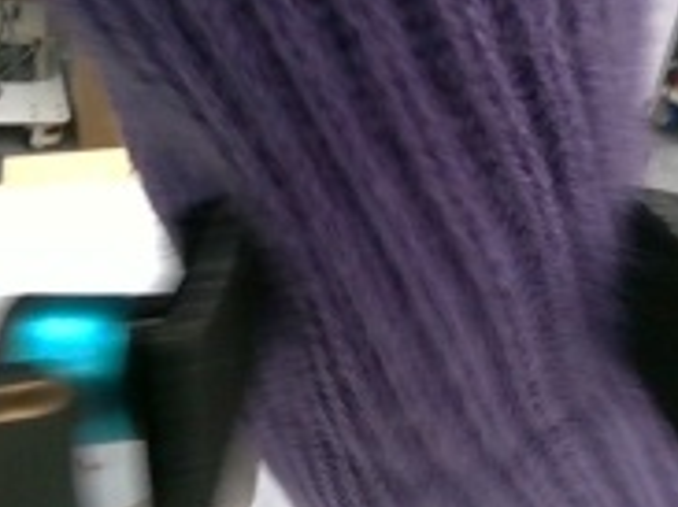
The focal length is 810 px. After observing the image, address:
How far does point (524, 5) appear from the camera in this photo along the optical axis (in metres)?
0.075

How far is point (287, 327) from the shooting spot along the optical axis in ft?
0.297

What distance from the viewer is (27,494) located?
0.058m

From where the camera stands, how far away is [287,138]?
78 mm

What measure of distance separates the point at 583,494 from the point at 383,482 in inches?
1.23

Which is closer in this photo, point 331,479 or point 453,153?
point 453,153

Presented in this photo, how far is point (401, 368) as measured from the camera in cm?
11.0

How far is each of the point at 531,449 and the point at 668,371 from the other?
0.036 metres

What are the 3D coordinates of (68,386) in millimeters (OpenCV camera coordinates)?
(-22, 11, 68)

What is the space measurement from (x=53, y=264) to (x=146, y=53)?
0.371 metres

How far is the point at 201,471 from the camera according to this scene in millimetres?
75

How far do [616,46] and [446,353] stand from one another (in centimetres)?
4.5

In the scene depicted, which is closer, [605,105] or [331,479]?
[605,105]

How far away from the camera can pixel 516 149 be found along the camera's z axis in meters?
0.089

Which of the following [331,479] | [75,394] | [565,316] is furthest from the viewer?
[331,479]

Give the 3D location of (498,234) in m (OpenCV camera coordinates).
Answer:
(0.017, -0.002, 0.083)

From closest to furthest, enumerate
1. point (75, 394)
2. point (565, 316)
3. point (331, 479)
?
point (75, 394), point (565, 316), point (331, 479)

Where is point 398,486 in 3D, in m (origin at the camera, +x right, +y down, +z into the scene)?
(0.009, 0.034, 0.119)

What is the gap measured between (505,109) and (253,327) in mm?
39

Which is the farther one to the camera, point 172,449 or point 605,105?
point 605,105

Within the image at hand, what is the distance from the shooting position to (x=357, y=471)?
11.9cm

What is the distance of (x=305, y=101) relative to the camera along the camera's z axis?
76 mm

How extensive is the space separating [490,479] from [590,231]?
4.7cm
